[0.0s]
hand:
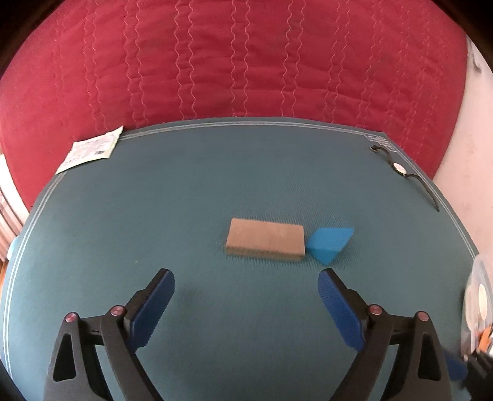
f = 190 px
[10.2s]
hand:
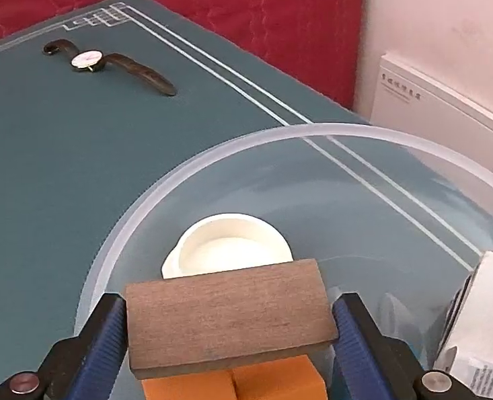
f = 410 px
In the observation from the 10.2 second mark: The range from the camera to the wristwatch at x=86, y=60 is 34.5 centimetres.
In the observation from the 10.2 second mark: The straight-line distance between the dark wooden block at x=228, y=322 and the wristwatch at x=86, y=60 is 31.7 centimetres.
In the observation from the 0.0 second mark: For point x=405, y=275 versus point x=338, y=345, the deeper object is point x=405, y=275.
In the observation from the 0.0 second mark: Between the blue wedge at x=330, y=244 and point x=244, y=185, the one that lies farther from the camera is point x=244, y=185.
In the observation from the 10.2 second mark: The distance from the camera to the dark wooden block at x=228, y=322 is 10.9 centimetres.
